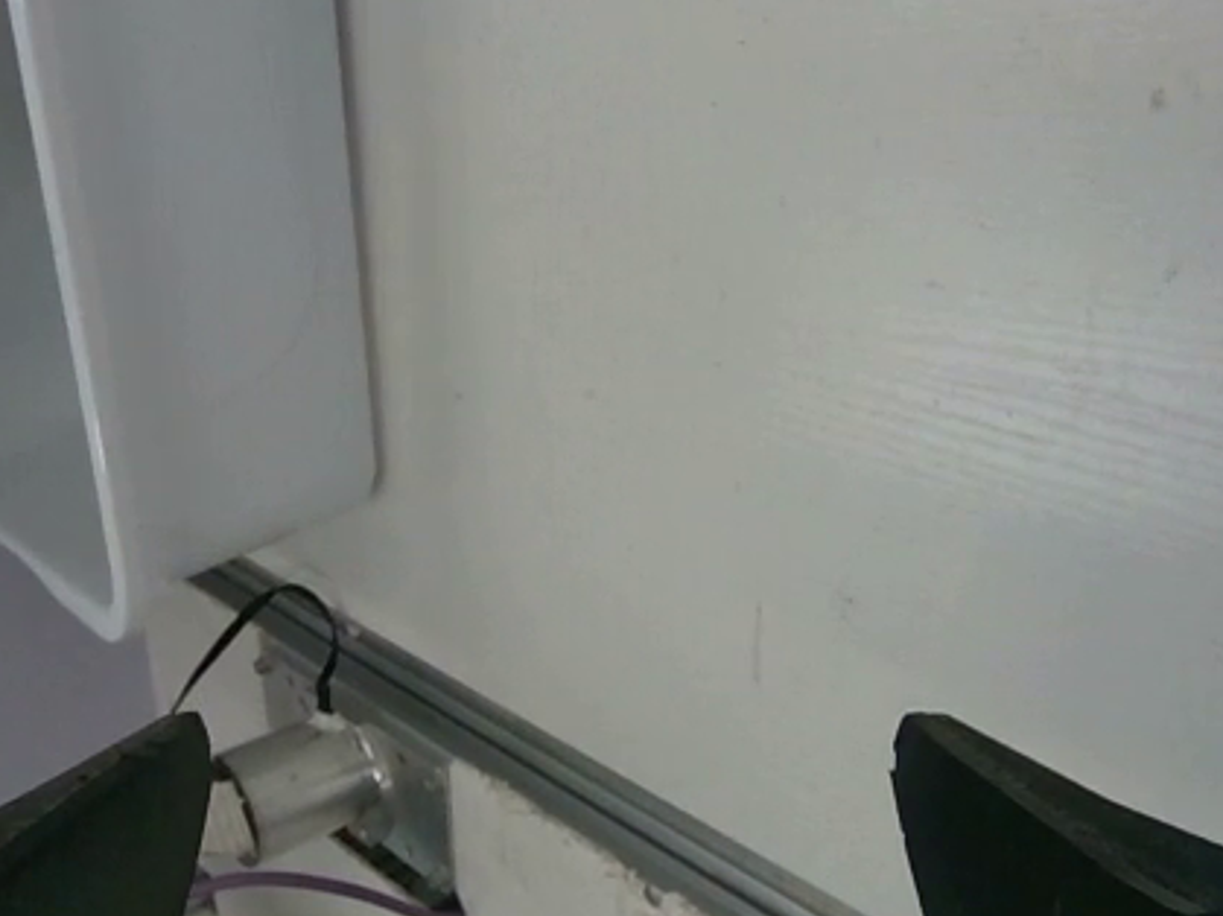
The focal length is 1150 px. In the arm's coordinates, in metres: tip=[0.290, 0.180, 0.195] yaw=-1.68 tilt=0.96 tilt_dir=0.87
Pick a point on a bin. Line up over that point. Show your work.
Bin: pixel (197, 234)
Going straight down, the gripper lands at: (1201, 458)
Offset right in the picture: about -0.345 m
Offset up in the picture: about 0.036 m
Picture right, in the arm's axes = (cos(yaw), sin(yaw)) = (cos(-1.68), sin(-1.68)) = (-0.109, -0.994)
Picture up, in the arm's axes = (-sin(yaw), cos(yaw)) = (0.994, -0.109)
Move = offset right * picture right + offset up * picture up = -0.345 * (-0.109, -0.994) + 0.036 * (0.994, -0.109) = (0.073, 0.339) m
Target = tip + move = (0.290, 0.180) + (0.073, 0.339) = (0.363, 0.519) m
Distance to move = sqrt(0.073^2 + 0.339^2) = 0.347 m
Lined up before the move (within 0.02 m)? 0.347 >= 0.02, so no
